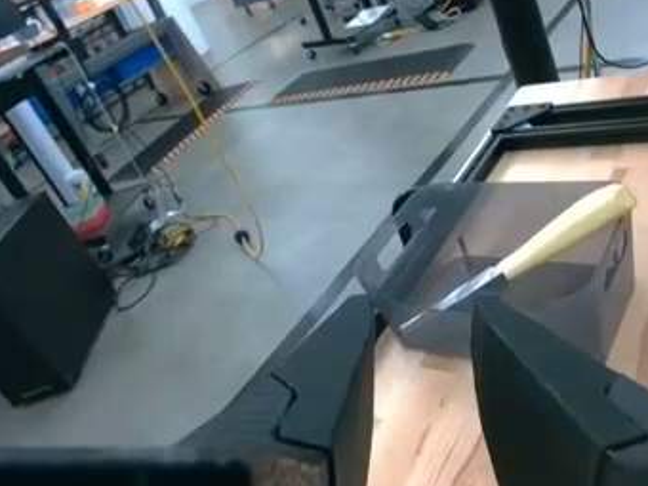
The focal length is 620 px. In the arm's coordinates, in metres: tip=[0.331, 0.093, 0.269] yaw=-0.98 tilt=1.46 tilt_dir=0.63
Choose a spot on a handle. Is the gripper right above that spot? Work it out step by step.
Handle: at (610, 201)
Where the gripper would land: below the image
Gap right in the image ≈ 0.112 m
Gap up in the image ≈ 0.308 m
Image right, in the arm's axes = (cos(yaw), sin(yaw)) = (cos(-0.98), sin(-0.98)) = (0.557, -0.830)
Image up, in the arm's axes = (-sin(yaw), cos(yaw)) = (0.830, 0.557)
Move = gap right * image right + gap up * image up = 0.112 * (0.557, -0.830) + 0.308 * (0.830, 0.557) = (0.318, 0.079) m
Target = tip + move = (0.331, 0.093) + (0.318, 0.079) = (0.649, 0.172) m
Distance to move = sqrt(0.318^2 + 0.079^2) = 0.328 m
Lined up (within 0.02 m)? 0.328 >= 0.02, so no
